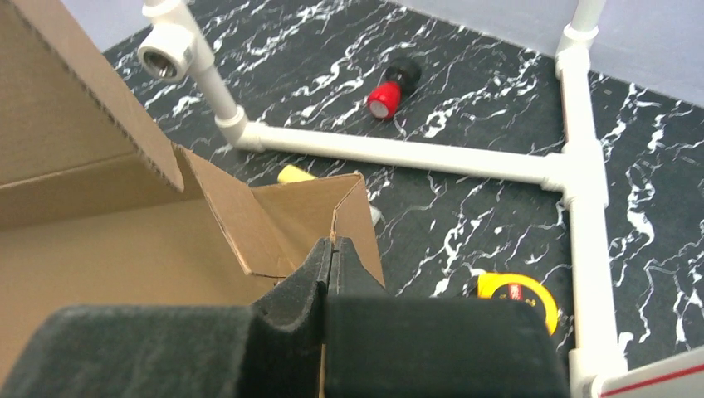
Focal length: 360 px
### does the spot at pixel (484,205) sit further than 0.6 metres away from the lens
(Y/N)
N

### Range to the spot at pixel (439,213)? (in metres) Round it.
0.35 metres

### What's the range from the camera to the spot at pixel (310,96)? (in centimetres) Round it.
47 centimetres

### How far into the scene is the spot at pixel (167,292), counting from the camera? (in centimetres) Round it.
21 centimetres

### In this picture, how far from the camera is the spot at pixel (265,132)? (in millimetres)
409 millimetres

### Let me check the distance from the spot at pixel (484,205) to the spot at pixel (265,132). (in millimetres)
249 millimetres

